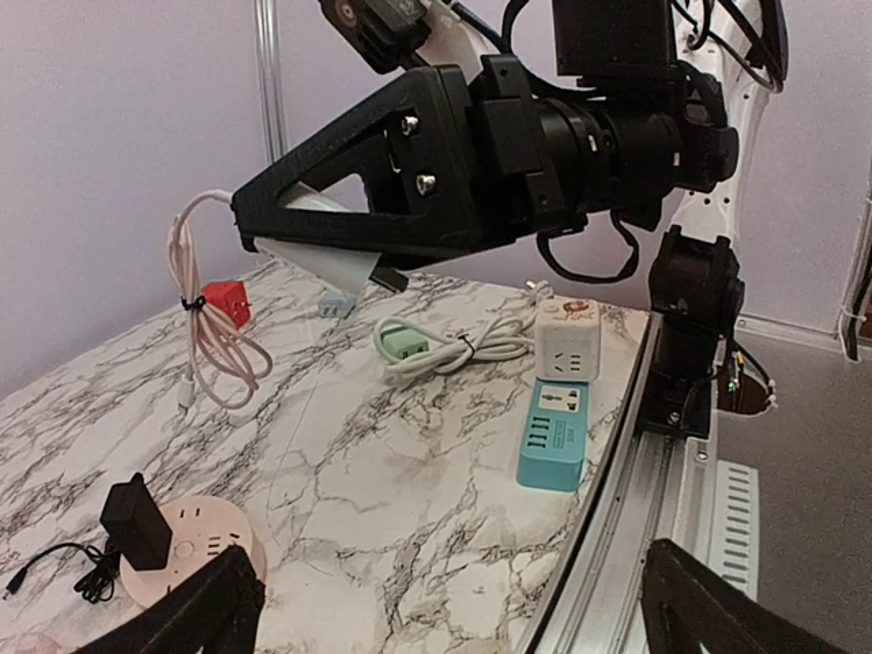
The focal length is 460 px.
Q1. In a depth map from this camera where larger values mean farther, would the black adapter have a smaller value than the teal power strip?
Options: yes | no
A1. yes

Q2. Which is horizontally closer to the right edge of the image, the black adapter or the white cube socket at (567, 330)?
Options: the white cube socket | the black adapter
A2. the white cube socket

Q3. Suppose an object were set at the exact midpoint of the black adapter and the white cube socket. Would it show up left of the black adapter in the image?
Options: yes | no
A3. no

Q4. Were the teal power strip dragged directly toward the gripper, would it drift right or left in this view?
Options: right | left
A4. left

